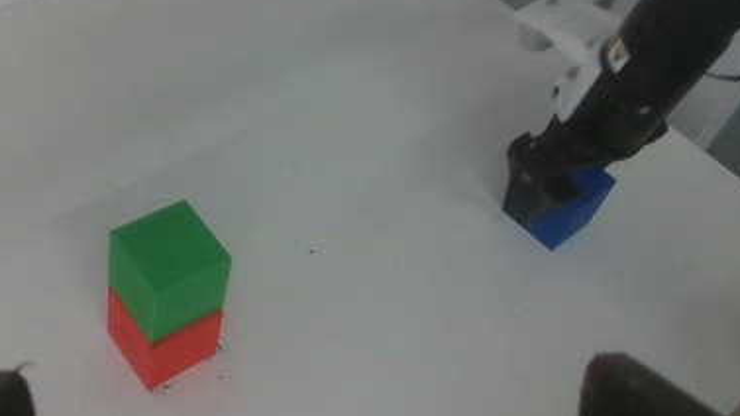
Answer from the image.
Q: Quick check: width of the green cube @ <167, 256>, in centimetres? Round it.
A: 7 cm
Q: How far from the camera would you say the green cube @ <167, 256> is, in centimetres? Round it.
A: 48 cm
